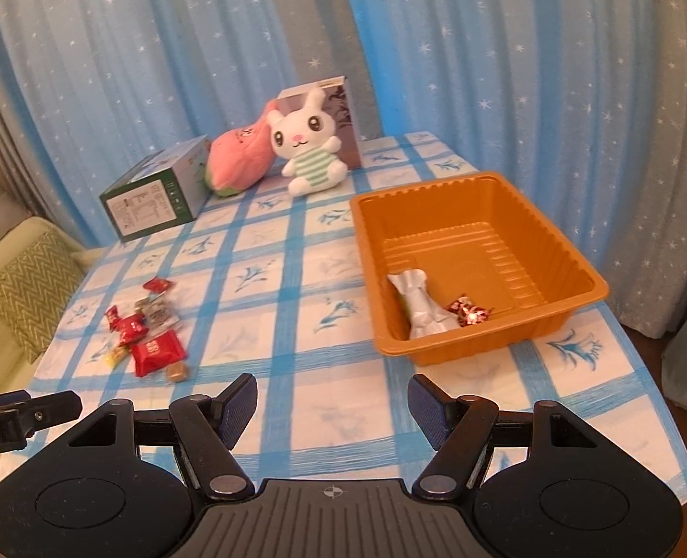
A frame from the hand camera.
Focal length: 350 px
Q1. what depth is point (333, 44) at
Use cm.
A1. 71.1 centimeters

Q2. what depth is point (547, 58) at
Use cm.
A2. 62.7 centimeters

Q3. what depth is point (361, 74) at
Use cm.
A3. 77.4 centimeters

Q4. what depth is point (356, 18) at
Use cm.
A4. 69.7 centimeters

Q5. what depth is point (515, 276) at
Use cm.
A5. 38.5 centimeters

